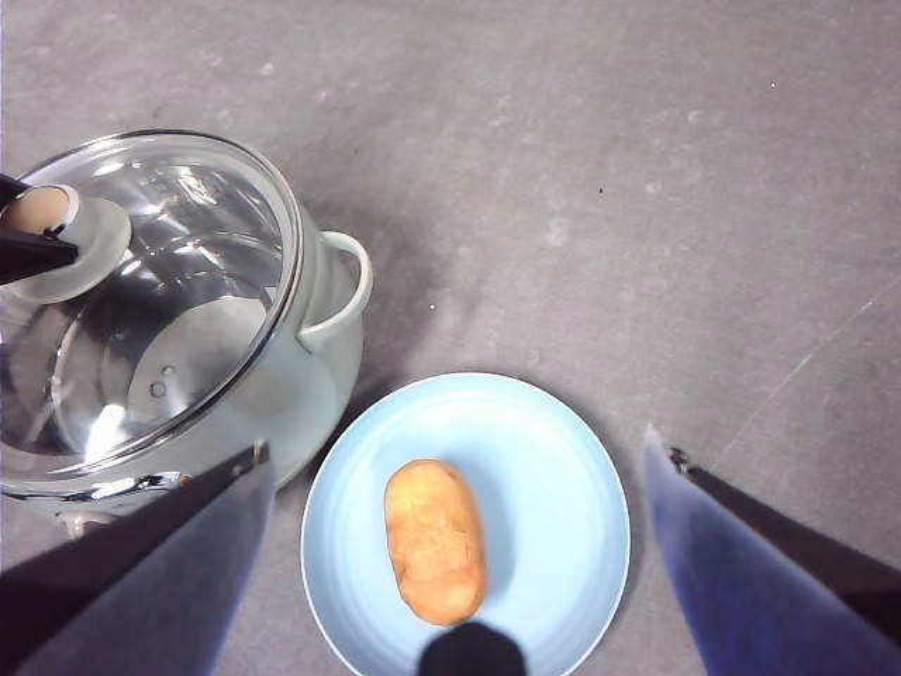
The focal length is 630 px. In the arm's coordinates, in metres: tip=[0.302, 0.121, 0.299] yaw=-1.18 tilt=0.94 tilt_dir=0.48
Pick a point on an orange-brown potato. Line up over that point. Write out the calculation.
Orange-brown potato: at (452, 556)
Going straight down, the gripper lands at: (517, 640)
Error right in the image ≈ -0.031 m
Error up in the image ≈ 0.035 m
Image right, in the arm's axes = (cos(yaw), sin(yaw)) = (cos(-1.18), sin(-1.18)) = (0.381, -0.925)
Image up, in the arm's axes = (-sin(yaw), cos(yaw)) = (0.925, 0.381)
Move = error right · image right + error up · image up = -0.031 · (0.381, -0.925) + 0.035 · (0.925, 0.381) = (0.021, 0.042) m
Target = tip + move = (0.302, 0.121) + (0.021, 0.042) = (0.323, 0.163) m
Length of the move = √(0.021² + 0.042²) = 0.047 m
Lined up to begin with (within 0.02 m)? 0.047 ≥ 0.02, so no
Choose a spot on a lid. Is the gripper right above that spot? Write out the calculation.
Lid: at (107, 366)
Going straight down, the gripper lands at: (517, 640)
Error right in the image ≈ -0.293 m
Error up in the image ≈ 0.184 m
Image right, in the arm's axes = (cos(yaw), sin(yaw)) = (cos(-1.18), sin(-1.18)) = (0.381, -0.925)
Image up, in the arm's axes = (-sin(yaw), cos(yaw)) = (0.925, 0.381)
Move = error right · image right + error up · image up = -0.293 · (0.381, -0.925) + 0.184 · (0.925, 0.381) = (0.059, 0.341) m
Target = tip + move = (0.302, 0.121) + (0.059, 0.341) = (0.361, 0.462) m
Length of the move = √(0.059² + 0.341²) = 0.346 m
Lined up (within 0.02 m)? 0.346 ≥ 0.02, so no
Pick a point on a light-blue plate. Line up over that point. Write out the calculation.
Light-blue plate: at (539, 472)
Going straight down, the gripper lands at: (517, 640)
Error right in the image ≈ 0.020 m
Error up in the image ≈ 0.098 m
Image right, in the arm's axes = (cos(yaw), sin(yaw)) = (cos(-1.18), sin(-1.18)) = (0.381, -0.925)
Image up, in the arm's axes = (-sin(yaw), cos(yaw)) = (0.925, 0.381)
Move = error right · image right + error up · image up = 0.020 · (0.381, -0.925) + 0.098 · (0.925, 0.381) = (0.098, 0.019) m
Target = tip + move = (0.302, 0.121) + (0.098, 0.019) = (0.400, 0.140) m
Length of the move = √(0.098² + 0.019²) = 0.100 m
Lined up to begin with (within 0.02 m)? 0.100 ≥ 0.02, so no
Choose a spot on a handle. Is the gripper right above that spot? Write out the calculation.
Handle: at (314, 337)
Going straight down, the gripper lands at: (517, 640)
Error right in the image ≈ -0.102 m
Error up in the image ≈ 0.141 m
Image right, in the arm's axes = (cos(yaw), sin(yaw)) = (cos(-1.18), sin(-1.18)) = (0.381, -0.925)
Image up, in the arm's axes = (-sin(yaw), cos(yaw)) = (0.925, 0.381)
Move = error right · image right + error up · image up = -0.102 · (0.381, -0.925) + 0.141 · (0.925, 0.381) = (0.092, 0.148) m
Target = tip + move = (0.302, 0.121) + (0.092, 0.148) = (0.394, 0.269) m
Length of the move = √(0.092² + 0.148²) = 0.174 m
Lined up (within 0.02 m)? 0.174 ≥ 0.02, so no
